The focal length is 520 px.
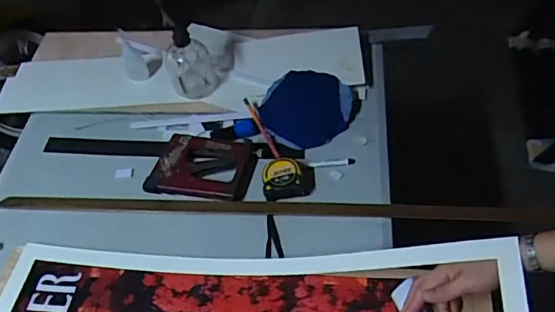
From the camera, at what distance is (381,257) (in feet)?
2.23

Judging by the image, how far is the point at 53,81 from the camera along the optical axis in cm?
109.3

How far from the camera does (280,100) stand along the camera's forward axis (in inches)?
39.34

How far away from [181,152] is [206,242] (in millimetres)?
194

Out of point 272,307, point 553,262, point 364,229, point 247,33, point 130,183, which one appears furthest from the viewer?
point 247,33

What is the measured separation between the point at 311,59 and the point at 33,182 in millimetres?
559

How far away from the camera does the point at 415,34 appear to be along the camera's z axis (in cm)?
115.4

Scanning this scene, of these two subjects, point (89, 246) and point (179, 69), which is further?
point (179, 69)

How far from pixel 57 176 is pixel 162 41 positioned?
379 mm

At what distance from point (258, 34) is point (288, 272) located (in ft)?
1.86

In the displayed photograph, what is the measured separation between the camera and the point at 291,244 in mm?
813

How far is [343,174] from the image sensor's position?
888 mm

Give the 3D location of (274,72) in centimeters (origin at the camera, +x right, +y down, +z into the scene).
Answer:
(-0.6, -16.3, 102.2)

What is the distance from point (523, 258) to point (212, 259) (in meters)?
0.43

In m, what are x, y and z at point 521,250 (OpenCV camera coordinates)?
(0.291, 0.113, 0.609)

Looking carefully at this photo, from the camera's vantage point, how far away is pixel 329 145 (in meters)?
0.93

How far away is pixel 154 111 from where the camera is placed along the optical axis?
1.01 m

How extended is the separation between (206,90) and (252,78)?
95 mm

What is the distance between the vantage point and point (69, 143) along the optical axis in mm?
993

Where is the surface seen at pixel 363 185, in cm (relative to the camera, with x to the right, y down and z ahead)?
(14.6, 5.0, 87.5)

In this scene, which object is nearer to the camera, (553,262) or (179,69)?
(553,262)

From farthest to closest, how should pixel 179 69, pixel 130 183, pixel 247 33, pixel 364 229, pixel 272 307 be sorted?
pixel 247 33, pixel 179 69, pixel 130 183, pixel 364 229, pixel 272 307

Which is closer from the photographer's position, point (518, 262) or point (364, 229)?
point (518, 262)
